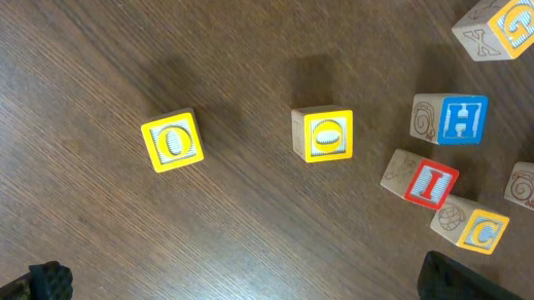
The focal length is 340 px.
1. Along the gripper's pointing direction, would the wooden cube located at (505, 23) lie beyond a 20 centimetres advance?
No.
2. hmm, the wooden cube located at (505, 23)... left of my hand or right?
right
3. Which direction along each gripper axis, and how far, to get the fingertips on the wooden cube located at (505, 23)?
Right by 16.1 centimetres, up by 6.0 centimetres, forward by 14.1 centimetres.
